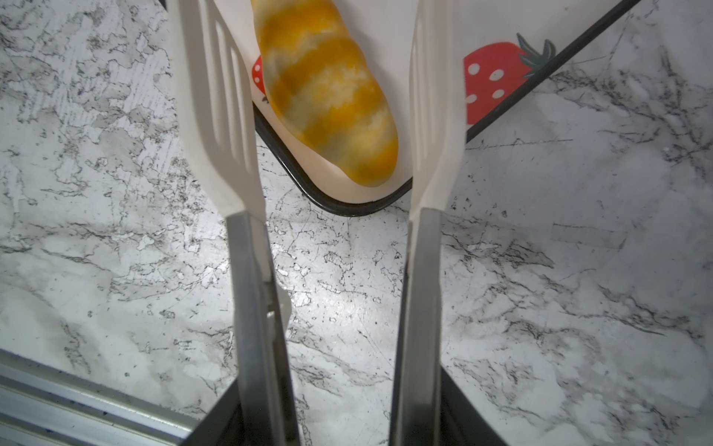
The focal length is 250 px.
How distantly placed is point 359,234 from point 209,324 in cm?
12.8

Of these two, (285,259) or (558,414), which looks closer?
(285,259)

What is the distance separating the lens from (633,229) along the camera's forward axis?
0.186 m

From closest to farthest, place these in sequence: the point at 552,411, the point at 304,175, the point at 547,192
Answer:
the point at 304,175
the point at 547,192
the point at 552,411

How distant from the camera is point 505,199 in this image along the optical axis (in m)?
0.180

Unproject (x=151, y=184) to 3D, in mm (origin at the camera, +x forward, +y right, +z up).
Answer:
(172, -134, 20)

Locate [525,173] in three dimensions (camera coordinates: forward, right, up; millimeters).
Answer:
(178, 129, 28)

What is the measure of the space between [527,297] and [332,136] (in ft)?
0.608

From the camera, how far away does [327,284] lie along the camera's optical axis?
184 millimetres

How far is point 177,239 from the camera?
0.177m

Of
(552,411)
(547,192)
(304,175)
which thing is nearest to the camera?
(304,175)

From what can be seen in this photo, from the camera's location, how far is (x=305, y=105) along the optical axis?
0.132 metres

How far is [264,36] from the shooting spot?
13.3cm

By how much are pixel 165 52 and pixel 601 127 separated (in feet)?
0.989

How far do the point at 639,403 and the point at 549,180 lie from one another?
0.193 m

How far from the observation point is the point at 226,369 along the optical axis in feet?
0.626

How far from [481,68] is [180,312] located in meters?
0.265

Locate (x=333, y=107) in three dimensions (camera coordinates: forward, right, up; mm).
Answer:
(131, -6, 53)

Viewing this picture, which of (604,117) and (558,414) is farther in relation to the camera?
(558,414)

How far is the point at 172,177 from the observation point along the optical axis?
172 mm

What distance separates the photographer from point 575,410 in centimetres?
20.3

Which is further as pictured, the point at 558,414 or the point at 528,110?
the point at 558,414

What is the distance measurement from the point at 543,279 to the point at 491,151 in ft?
0.330
